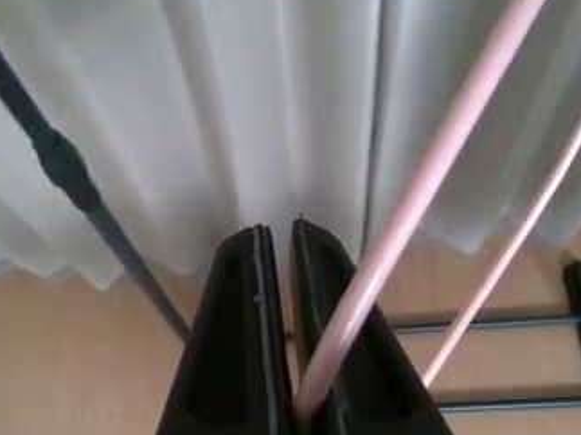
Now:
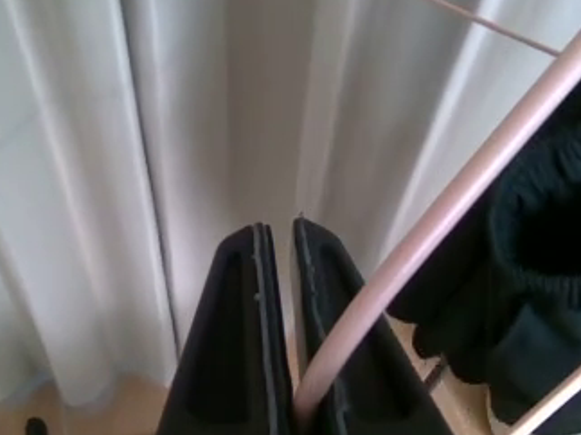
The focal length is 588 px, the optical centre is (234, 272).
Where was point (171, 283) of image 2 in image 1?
[375, 171]
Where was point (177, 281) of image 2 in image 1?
[381, 171]
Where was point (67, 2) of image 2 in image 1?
out of view
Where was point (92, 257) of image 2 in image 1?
[296, 140]
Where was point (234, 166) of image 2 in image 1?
[471, 50]
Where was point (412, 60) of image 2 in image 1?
out of view
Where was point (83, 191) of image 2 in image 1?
[300, 67]
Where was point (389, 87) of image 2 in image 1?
out of view
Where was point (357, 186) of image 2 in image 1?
out of view
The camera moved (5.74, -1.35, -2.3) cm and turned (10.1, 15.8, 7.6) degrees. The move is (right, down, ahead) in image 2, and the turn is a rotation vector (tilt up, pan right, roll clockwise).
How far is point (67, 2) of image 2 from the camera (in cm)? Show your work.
Match in image 1: out of view, so can't triangulate
Depth by eye ~ 64.3 cm
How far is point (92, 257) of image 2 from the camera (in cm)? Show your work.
Match in image 1: (296, 140)
Lens distortion: small
With the camera's turn undone = (296, 140) rotated by (-10.1, -15.8, -7.6) degrees = (122, 249)
Parallax in x = 122 - 92 = 30 px
Pixels from centre = 122 - 234 = -112 px
Depth = (focal length * move right - pixels from centre * move ahead) / parallax = (588 * 5.74 - (-112) * (-2.3)) / 30 = (3375.12 - 257.6) / 30 = 3117.52 / 30 = 103.9 cm
